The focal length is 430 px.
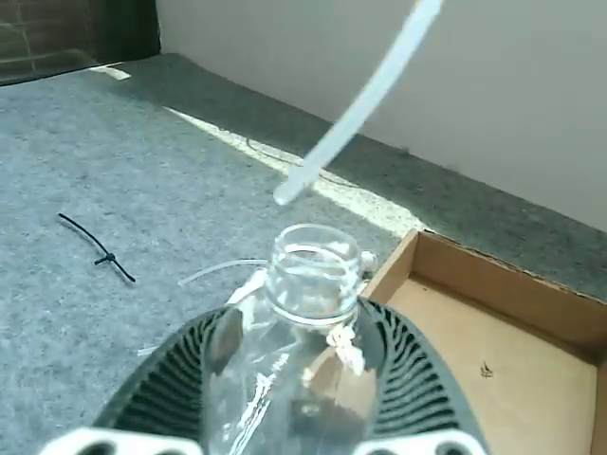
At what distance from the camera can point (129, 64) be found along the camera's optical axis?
0.650 m

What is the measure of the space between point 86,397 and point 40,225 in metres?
0.176

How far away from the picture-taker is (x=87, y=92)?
1.848 feet

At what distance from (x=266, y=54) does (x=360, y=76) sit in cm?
15.0

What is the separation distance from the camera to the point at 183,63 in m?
0.670

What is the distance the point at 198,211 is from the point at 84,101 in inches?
11.14

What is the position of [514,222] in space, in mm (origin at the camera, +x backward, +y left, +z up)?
(-409, -191, 6)

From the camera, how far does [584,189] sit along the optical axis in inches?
15.92

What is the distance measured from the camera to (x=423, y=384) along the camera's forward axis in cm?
8.7

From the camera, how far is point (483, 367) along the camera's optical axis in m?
0.275

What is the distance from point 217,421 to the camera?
3.55 inches

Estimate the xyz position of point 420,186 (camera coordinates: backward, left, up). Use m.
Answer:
(-0.446, -0.111, 0.044)

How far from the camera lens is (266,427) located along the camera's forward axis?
3.63 inches

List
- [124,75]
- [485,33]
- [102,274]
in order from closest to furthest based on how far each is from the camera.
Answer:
[102,274] → [485,33] → [124,75]

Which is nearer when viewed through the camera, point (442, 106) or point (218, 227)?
point (218, 227)

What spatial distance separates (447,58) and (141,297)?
0.359 m

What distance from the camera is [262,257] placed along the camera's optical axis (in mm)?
340

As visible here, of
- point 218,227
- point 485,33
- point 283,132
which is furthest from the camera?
point 283,132

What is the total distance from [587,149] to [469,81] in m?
0.126

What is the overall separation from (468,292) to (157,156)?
1.084 ft

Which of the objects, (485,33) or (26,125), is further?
(26,125)

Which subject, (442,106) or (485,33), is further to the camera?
(442,106)

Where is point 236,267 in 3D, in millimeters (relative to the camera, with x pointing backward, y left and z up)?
(-328, 60, -30)
